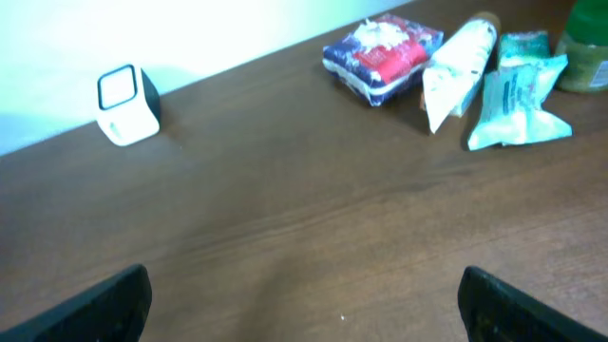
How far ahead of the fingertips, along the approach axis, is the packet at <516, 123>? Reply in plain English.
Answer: That'd be 229 millimetres.
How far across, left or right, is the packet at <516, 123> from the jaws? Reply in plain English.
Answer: 215 millimetres to the right, approximately.
